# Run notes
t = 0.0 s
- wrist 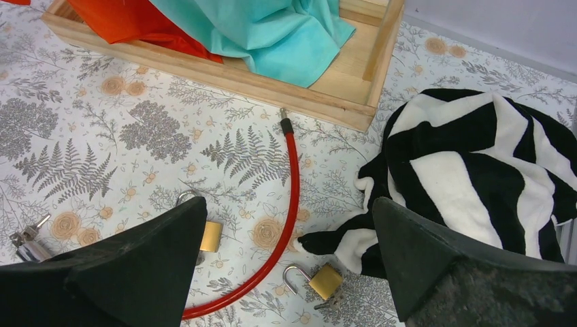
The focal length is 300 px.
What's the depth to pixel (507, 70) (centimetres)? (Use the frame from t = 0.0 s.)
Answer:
52.0 cm
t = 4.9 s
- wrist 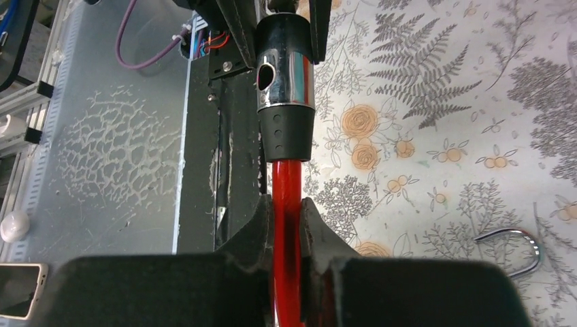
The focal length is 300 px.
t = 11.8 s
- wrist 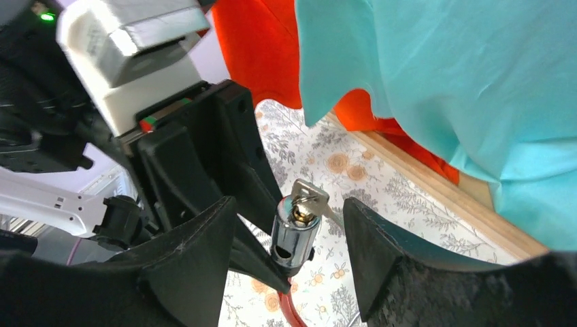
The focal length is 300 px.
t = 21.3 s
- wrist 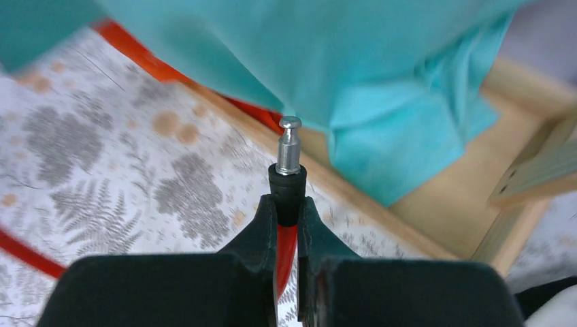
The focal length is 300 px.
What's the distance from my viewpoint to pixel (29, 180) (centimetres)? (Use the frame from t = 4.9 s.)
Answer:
56.1 cm
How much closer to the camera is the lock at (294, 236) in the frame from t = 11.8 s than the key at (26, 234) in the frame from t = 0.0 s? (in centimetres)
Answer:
25.2 cm
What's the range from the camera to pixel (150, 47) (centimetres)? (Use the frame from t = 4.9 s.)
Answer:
51.8 cm
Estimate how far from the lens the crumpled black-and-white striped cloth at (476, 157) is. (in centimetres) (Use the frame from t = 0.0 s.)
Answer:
34.6 cm
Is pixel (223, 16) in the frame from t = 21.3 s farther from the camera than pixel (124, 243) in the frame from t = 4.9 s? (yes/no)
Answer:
no
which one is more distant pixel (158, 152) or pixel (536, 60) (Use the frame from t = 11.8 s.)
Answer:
pixel (536, 60)
